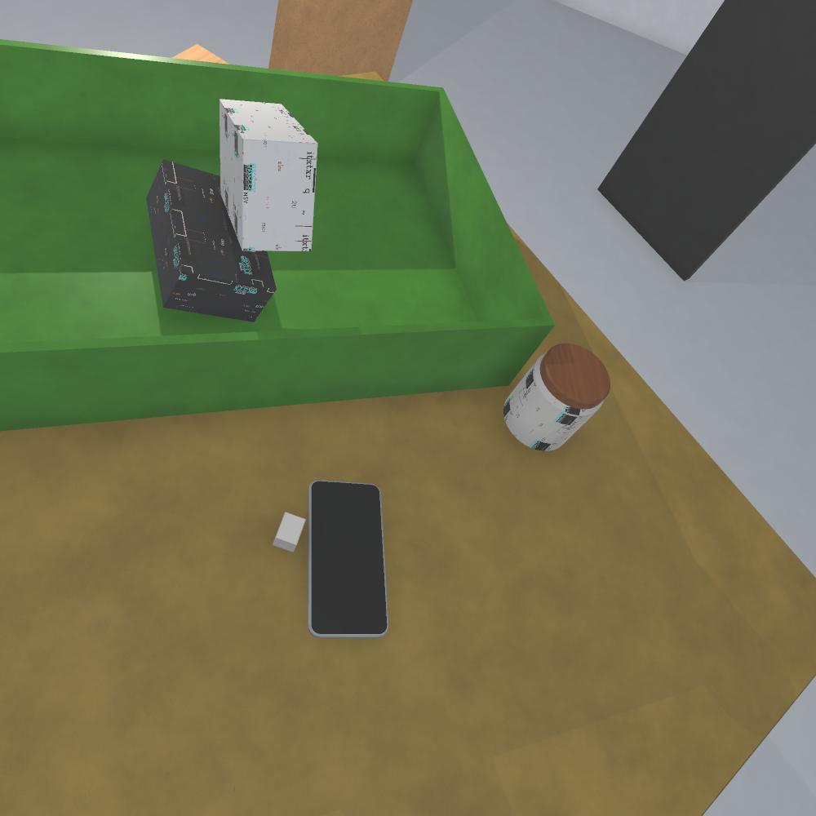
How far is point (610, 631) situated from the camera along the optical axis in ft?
2.309

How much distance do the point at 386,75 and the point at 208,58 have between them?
5.091ft

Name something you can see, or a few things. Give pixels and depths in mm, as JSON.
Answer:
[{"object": "jar", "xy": [556, 396], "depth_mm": 721}, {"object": "phone", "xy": [346, 561], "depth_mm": 649}]

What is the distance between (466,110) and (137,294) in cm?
211.7

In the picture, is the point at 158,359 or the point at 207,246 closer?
the point at 158,359

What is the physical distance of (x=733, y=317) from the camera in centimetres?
237.6

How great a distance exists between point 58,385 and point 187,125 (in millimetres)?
423

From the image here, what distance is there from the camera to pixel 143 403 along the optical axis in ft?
2.128

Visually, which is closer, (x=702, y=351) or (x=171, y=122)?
(x=171, y=122)

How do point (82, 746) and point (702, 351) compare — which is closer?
point (82, 746)

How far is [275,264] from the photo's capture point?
0.822 metres

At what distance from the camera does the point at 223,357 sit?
2.037 ft

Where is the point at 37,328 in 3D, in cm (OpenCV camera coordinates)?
(-36.9, -7.9, 68.3)

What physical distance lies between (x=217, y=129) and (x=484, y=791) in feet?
2.614

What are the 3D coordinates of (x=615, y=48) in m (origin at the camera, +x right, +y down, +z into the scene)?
(0.967, -1.674, 3.199)

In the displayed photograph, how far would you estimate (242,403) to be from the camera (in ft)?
2.294

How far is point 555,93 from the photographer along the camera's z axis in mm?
2811

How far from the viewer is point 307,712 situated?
577 millimetres
